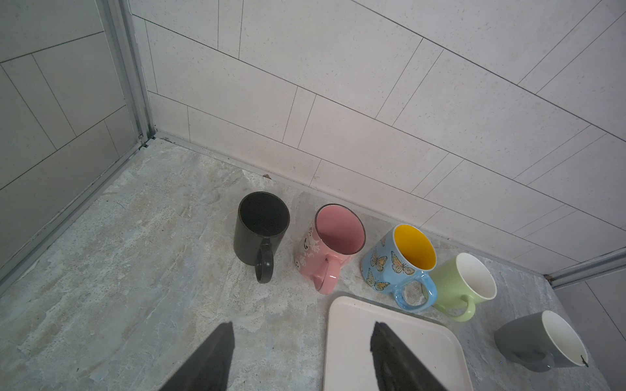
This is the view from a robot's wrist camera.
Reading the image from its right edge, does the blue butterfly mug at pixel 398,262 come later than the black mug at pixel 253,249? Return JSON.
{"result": "no"}
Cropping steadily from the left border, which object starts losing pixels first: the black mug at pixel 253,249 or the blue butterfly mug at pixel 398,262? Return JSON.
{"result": "the black mug"}
